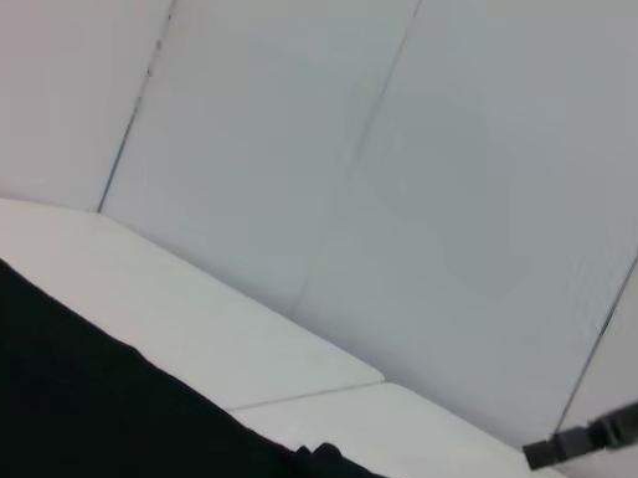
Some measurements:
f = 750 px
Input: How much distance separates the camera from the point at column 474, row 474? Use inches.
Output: 28.4 in.
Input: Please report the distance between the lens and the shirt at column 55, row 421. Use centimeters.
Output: 51.2 cm.
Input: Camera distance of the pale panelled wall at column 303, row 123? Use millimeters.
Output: 1017 mm.
